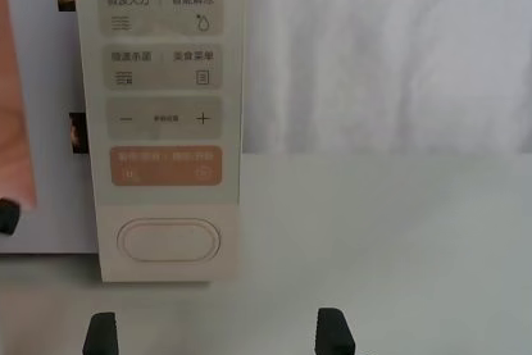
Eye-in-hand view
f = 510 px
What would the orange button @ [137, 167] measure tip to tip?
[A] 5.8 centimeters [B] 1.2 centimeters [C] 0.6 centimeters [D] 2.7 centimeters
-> [A] 5.8 centimeters
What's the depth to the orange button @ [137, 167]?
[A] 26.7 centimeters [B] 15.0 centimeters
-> [A] 26.7 centimeters
